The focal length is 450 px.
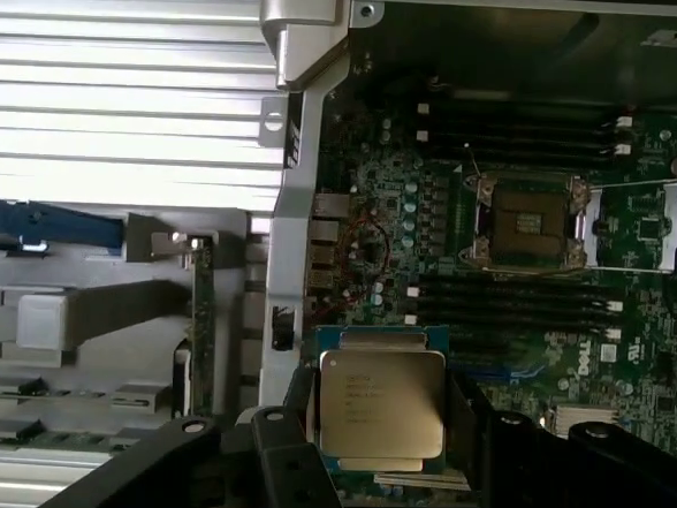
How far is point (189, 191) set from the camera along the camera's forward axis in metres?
0.379

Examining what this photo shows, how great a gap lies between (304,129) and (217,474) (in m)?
0.164

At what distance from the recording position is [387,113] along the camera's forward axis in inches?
13.95

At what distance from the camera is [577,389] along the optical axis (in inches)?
13.56

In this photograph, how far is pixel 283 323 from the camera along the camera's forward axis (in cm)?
20.3

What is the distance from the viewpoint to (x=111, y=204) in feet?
1.254

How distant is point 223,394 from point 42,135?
0.882ft

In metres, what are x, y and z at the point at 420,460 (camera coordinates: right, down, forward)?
(0.025, 0.062, 0.135)

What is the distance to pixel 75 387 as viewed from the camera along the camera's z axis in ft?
1.233

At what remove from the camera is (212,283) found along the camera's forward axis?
13.32 inches

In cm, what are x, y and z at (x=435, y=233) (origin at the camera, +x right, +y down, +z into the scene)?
(7.4, -1.6, 34.5)

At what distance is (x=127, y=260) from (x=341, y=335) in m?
0.251

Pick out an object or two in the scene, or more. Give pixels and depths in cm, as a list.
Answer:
- green motherboard (440, 203): 34.7 cm
- open cpu socket (526, 222): 34.3 cm

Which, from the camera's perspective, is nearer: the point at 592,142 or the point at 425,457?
the point at 425,457

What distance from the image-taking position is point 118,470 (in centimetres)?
8.0

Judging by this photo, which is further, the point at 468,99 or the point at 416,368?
the point at 468,99

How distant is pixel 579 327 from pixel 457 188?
14.2 cm

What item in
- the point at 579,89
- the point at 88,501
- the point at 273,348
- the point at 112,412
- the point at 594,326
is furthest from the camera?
the point at 112,412
